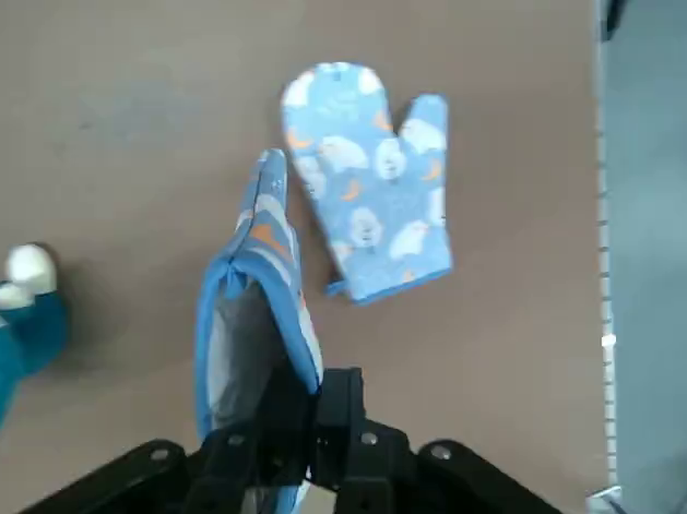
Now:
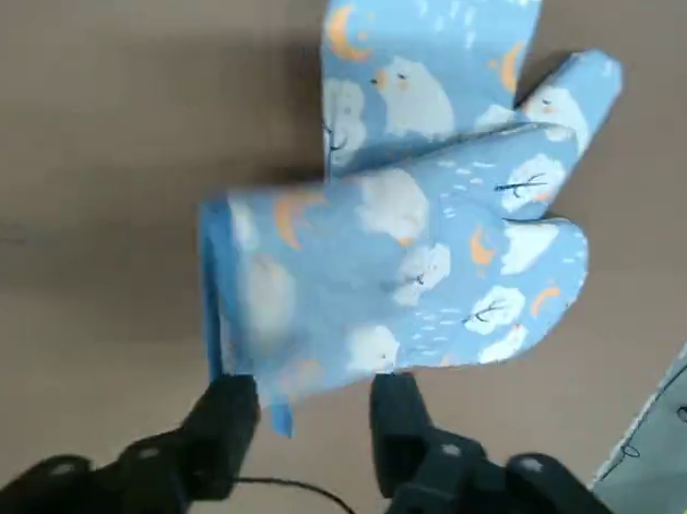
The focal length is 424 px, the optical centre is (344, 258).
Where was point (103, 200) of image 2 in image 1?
[209, 260]
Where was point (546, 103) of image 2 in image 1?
[410, 127]
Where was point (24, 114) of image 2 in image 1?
[165, 229]
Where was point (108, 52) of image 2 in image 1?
[195, 187]
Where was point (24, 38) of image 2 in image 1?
[160, 195]
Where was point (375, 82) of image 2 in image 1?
[319, 152]
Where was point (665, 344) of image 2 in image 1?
[585, 237]
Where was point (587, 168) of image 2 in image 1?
[457, 149]
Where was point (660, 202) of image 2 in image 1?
[515, 151]
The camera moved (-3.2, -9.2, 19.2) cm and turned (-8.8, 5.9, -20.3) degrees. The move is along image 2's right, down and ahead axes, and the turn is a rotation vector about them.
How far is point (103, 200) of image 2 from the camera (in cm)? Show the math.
Same point in image 1: (209, 260)
Lens distortion: small
Corrected for the turn = (209, 260) rotated by (8.8, -5.9, 20.3) degrees = (177, 136)
Disparity in x = 177 - 103 = 74 px
Pixels from centre = 177 - 344 = -167 px
Depth = (focal length × move right - pixels from centre × move ahead) / disparity = (424 × (-3.2) - (-167) × 19.2) / 74 = (-1356.8 - (-3206.4)) / 74 = 1849.6 / 74 = 25.0 cm
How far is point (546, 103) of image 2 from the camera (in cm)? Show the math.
Same point in image 1: (410, 127)
Lens distortion: small
Corrected for the turn = (410, 127) rotated by (8.8, -5.9, 20.3) degrees = (424, 81)
Disparity in x = 424 - 546 = -122 px
Pixels from centre = 424 - 344 = 80 px
Depth = (focal length × move right - pixels from centre × move ahead) / disparity = (424 × (-3.2) - 80 × 19.2) / (-122) = (-1356.8 - 1536) / (-122) = -2892.8 / (-122) = 23.7 cm
